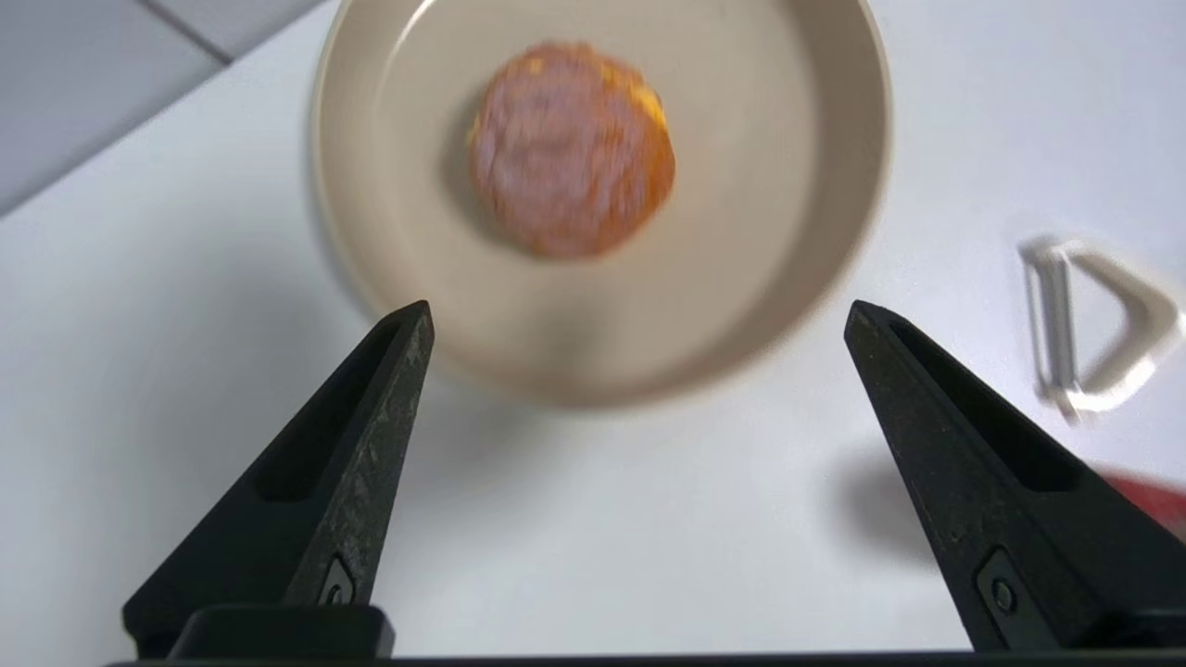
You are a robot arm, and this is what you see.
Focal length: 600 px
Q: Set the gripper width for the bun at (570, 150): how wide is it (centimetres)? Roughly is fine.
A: 7 cm
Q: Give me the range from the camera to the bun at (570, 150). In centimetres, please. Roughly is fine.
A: 21 cm
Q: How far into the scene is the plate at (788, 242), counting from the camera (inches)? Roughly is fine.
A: 9 in
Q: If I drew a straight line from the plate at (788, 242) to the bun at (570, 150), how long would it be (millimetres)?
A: 96 mm
